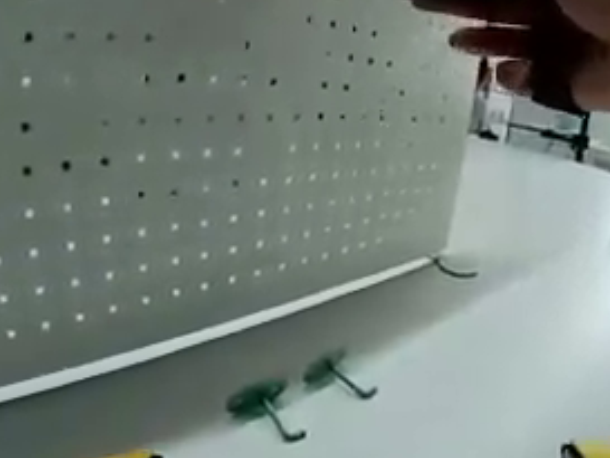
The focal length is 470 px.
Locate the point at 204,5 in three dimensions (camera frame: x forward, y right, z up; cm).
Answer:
(28.5, -7.0, 14.7)

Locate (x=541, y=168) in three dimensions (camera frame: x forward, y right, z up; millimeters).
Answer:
(1448, 796, 208)

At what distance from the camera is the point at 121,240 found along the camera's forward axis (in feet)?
0.997

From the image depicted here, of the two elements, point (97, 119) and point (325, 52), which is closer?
point (97, 119)

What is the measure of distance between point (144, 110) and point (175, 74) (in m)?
0.031

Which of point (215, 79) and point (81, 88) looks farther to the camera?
point (215, 79)

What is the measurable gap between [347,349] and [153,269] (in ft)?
0.563

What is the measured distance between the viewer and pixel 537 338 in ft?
1.370

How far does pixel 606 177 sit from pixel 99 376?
1.795m

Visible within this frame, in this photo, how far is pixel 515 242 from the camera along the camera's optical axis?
68.8cm

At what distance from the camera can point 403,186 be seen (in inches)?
19.39

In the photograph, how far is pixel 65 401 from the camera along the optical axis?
284mm

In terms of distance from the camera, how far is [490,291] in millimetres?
514

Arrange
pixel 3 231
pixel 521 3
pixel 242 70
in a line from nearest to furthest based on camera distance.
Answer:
1. pixel 521 3
2. pixel 3 231
3. pixel 242 70

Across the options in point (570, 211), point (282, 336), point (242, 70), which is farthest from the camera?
point (570, 211)

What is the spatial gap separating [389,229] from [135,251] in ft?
0.919

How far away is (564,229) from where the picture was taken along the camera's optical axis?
790mm

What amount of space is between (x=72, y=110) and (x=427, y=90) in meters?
0.351

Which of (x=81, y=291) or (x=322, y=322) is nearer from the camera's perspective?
(x=81, y=291)

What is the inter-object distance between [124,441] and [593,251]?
2.416 feet

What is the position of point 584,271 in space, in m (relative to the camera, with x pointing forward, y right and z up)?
(0.595, 0.400, -0.061)

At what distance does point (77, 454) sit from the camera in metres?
0.241

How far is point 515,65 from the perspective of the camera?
0.770 ft
